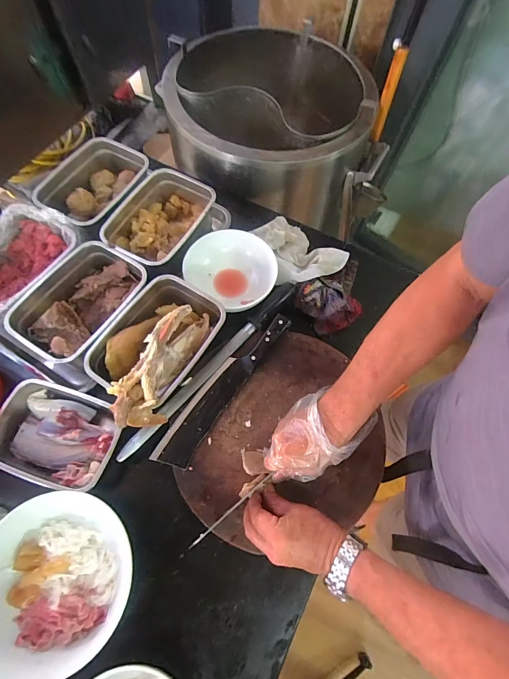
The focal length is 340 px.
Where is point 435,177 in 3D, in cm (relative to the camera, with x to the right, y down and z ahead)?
(81.8, -73.0, 151.3)

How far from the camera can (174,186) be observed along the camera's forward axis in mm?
678

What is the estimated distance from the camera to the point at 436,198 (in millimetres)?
1549

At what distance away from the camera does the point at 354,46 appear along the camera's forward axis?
961mm

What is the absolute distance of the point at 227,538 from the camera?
465 millimetres

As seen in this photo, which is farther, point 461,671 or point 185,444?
point 185,444

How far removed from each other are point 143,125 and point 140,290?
5.189 feet

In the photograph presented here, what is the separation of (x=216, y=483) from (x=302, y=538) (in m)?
0.152

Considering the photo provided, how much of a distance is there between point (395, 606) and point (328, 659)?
88.7 cm

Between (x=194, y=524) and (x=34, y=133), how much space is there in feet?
5.806

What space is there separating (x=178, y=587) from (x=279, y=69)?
113.4 centimetres

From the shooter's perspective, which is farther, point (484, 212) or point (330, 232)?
point (330, 232)

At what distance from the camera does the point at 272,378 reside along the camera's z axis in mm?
563

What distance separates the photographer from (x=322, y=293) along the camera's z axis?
613 millimetres

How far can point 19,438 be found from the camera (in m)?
0.522

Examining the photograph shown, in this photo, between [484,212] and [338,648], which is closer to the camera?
[484,212]

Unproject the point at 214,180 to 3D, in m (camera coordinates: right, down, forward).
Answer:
(-0.091, -0.363, 0.766)

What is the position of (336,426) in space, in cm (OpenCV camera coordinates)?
(10.2, 10.8, 41.8)

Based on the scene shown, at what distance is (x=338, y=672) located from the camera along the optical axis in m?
0.932

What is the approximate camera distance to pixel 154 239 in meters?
0.650

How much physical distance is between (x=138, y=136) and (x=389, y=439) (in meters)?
1.830

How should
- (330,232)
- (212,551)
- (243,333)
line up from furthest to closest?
(330,232) → (243,333) → (212,551)

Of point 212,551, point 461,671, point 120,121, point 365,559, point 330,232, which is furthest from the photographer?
point 120,121
